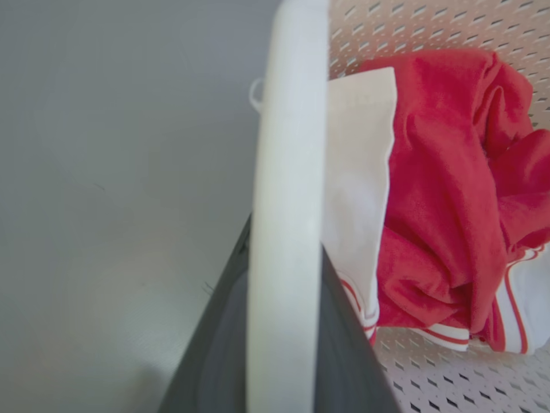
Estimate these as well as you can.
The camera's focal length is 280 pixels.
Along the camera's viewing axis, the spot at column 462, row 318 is 150 millimeters out.
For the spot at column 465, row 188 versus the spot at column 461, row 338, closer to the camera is the spot at column 465, row 188.
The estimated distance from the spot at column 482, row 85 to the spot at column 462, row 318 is 119 millimeters.
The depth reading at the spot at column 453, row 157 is 114 millimeters.
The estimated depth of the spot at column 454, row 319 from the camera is 151 millimeters.
